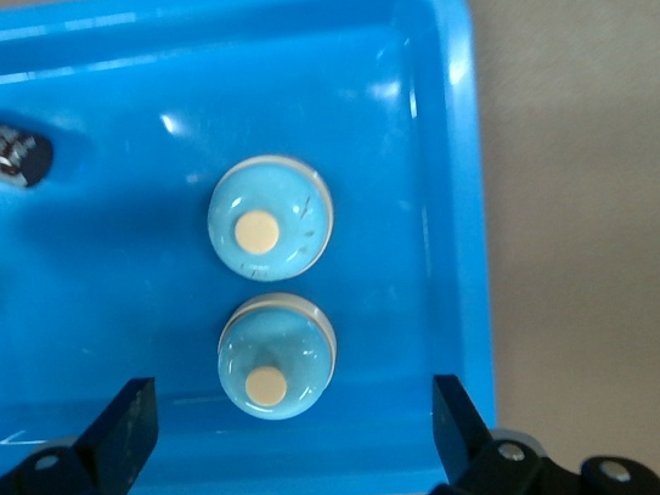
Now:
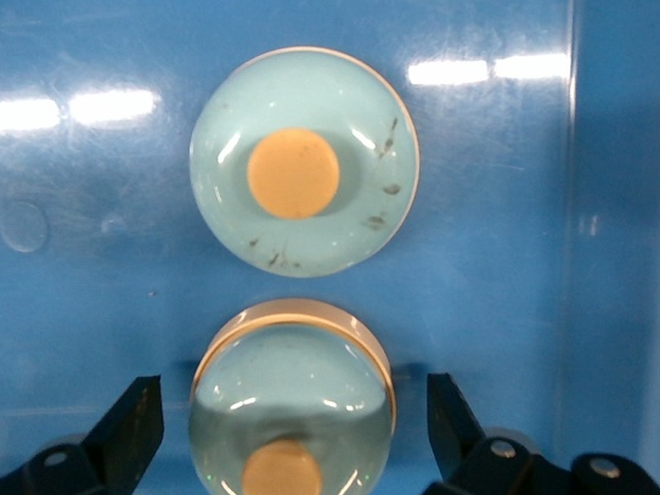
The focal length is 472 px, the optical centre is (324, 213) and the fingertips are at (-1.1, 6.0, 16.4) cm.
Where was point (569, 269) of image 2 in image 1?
[429, 261]
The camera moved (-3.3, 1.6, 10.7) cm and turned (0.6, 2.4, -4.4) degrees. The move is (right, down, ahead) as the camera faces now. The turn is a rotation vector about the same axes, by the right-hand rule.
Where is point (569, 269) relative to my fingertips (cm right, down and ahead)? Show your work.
In image 1: (429, 261)
Lens distortion: small
With the camera's turn undone = (429, 261) rotated by (-0.6, -2.4, 4.4) degrees = (404, 273)
Disparity in x = 404 - 569 = -165 px
Pixels from centre = 404 - 324 = 80 px
Depth = (focal length · move right - pixels from centre · move ahead) / disparity = (472 · (-3.3) - 80 · 10.7) / (-165) = (-1557.6 - 856) / (-165) = -2413.6 / (-165) = 14.6 cm
Right of the camera = (x - centre x) · depth / focal length = (569 - 324) · 14.6 / 472 = 7.6 cm
Down from the camera = (y - centre y) · depth / focal length = (269 - 213) · 14.6 / 472 = 1.7 cm
From the fingertips = (right, down, depth) - fingertips = (7.6, 1.7, 14.6) - (-1.1, 6.0, 16.4) = (8.7, -4.3, -1.8) cm
Would closing now pinch that exact spot? no
